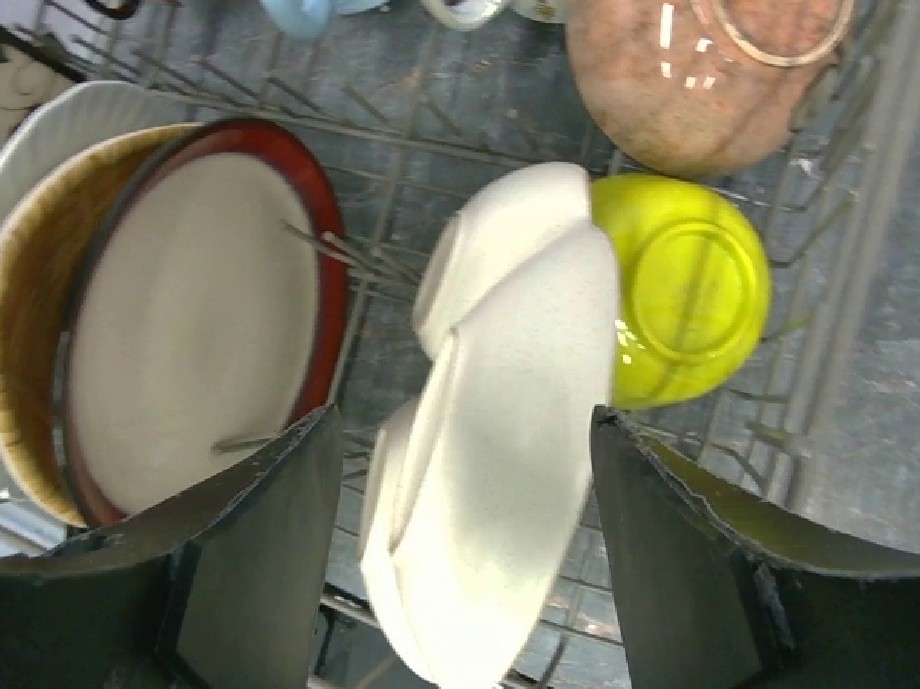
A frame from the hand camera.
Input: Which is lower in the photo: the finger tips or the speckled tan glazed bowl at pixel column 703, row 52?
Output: the finger tips
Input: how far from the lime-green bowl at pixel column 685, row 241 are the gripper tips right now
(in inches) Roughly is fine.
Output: 6 in
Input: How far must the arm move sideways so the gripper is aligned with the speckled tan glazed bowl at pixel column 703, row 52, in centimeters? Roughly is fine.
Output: right 9 cm
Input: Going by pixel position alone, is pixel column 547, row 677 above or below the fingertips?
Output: below
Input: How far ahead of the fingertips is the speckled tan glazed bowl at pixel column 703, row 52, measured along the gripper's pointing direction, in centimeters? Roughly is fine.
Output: 17 cm
